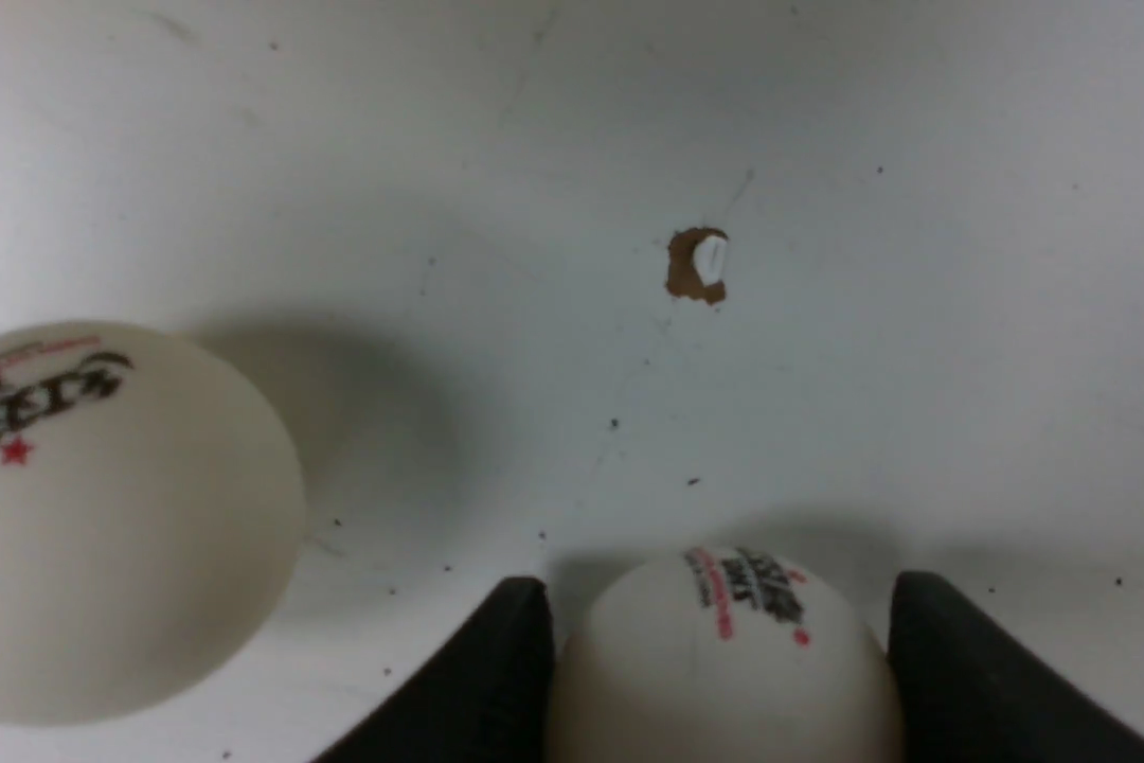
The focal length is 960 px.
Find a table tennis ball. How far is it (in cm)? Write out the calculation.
Location: (144, 478)
Opposite edges: (146, 330), (146, 705)
Apparent size = 705 - 330 = 375 px
Real size: about 3.5 cm
Depth = focal length * real size / apparent size = 960 * 3.5 / 375 = 9.0 cm
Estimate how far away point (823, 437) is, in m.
0.128
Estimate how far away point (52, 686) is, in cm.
8.4
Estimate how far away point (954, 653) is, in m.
0.093
